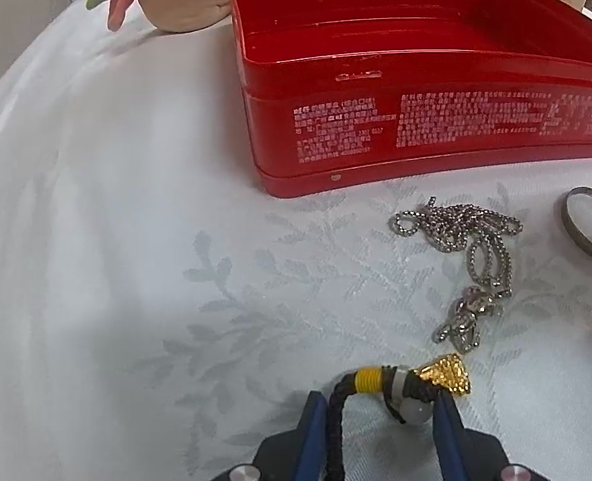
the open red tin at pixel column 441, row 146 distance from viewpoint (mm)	174
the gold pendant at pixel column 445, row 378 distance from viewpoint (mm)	117
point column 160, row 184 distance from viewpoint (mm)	202
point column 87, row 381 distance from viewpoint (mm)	137
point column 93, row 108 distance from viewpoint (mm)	279
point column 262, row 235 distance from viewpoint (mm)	171
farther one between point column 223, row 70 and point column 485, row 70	point column 223, row 70
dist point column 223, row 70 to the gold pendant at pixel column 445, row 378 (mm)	263
